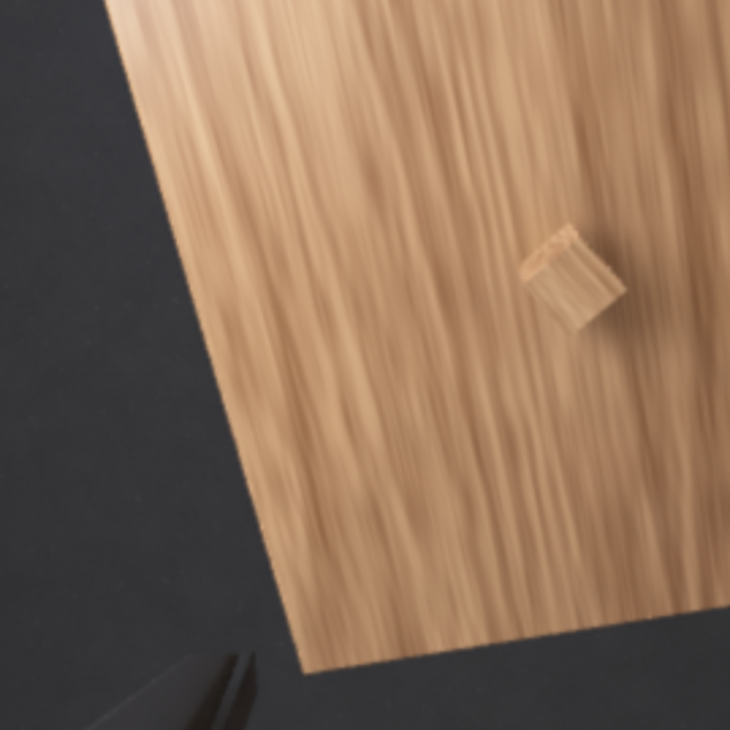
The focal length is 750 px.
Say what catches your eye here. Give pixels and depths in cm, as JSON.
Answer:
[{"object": "block", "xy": [571, 280], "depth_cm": 32.7}]

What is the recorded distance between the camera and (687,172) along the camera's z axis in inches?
13.06

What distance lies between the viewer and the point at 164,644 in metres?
1.49

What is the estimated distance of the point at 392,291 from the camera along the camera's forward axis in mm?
375

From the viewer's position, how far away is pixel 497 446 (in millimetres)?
400
